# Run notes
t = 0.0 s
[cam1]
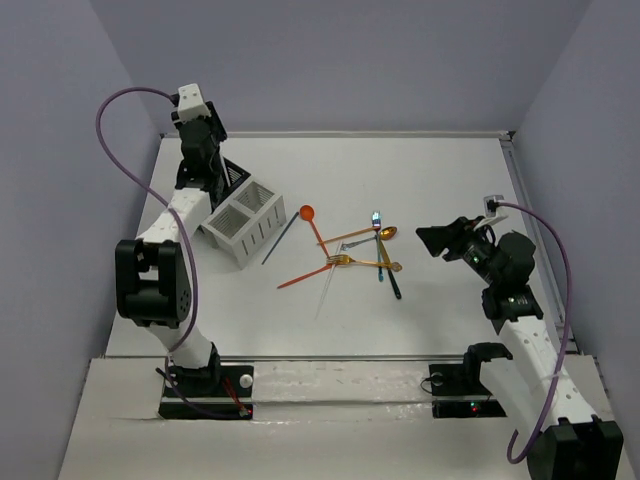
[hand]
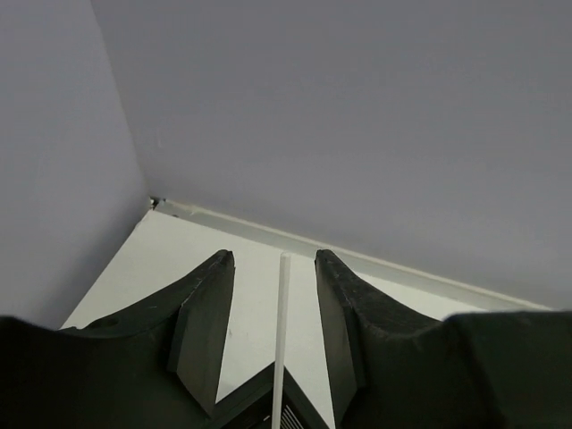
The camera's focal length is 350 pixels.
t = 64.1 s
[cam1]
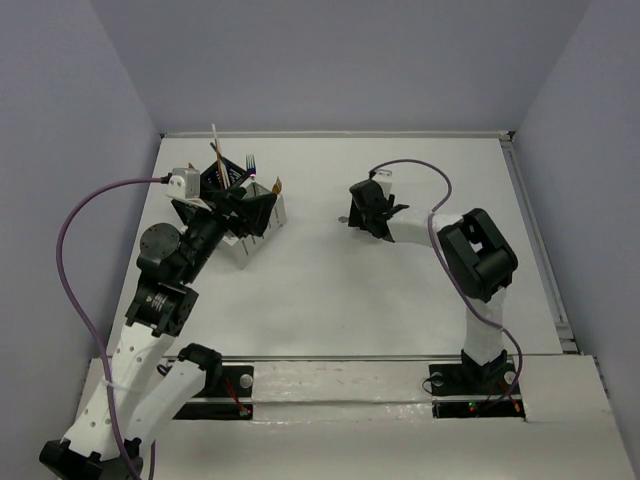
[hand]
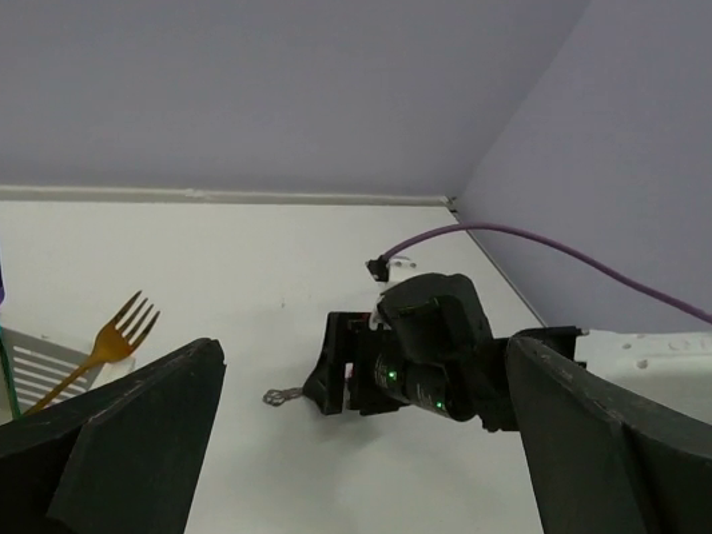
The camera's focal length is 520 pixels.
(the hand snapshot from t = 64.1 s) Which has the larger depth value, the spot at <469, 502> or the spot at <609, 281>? The spot at <609, 281>
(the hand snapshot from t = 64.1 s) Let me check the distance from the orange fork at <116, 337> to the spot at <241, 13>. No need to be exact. About 42cm
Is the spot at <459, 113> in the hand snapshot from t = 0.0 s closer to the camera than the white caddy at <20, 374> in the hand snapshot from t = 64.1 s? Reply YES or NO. YES
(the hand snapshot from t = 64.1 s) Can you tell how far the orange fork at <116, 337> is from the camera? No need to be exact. About 37cm
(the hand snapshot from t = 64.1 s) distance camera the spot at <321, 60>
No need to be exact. About 71cm
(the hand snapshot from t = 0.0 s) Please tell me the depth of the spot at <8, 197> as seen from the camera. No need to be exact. About 31cm
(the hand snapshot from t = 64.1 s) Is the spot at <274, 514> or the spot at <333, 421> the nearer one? The spot at <274, 514>
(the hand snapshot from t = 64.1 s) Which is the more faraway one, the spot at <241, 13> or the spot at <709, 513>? The spot at <241, 13>
